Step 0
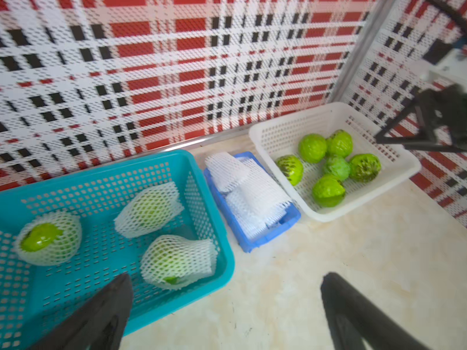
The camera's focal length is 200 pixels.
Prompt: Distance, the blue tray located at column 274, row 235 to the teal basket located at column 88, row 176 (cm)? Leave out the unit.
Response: 35.7

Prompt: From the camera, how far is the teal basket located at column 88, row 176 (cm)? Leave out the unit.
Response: 34.9

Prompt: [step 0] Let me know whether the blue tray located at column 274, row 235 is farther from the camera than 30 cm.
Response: yes

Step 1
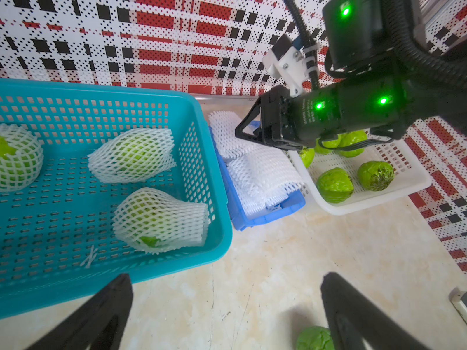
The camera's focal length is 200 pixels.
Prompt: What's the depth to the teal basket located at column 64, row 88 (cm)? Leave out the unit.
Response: 26.3

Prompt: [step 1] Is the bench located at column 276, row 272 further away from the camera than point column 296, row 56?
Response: yes

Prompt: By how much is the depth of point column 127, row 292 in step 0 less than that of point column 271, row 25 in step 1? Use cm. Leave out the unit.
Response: 36.2

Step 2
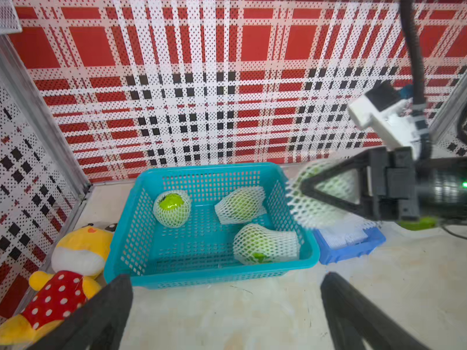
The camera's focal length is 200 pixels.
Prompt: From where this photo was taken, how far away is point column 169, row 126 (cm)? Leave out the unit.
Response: 55.8

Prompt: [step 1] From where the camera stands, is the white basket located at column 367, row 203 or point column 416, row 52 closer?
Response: point column 416, row 52

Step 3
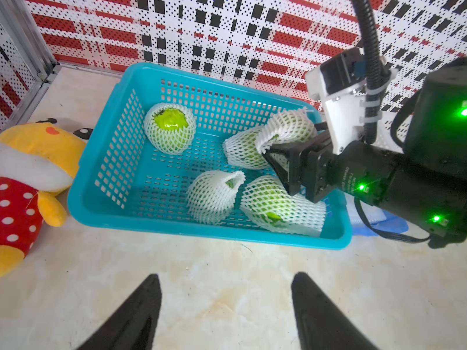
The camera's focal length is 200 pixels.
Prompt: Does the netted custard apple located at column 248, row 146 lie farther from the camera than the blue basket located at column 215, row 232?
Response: yes

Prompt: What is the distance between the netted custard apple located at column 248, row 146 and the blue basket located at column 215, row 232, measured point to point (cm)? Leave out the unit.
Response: 17.7

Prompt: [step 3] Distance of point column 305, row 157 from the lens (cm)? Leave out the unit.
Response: 22.6

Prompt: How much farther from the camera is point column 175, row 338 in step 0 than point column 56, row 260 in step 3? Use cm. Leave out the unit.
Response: 5.9

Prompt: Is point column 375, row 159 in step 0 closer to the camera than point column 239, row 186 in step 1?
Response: no

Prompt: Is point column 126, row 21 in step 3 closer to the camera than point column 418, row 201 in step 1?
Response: yes

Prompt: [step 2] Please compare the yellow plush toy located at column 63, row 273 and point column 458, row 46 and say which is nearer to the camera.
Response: yellow plush toy located at column 63, row 273

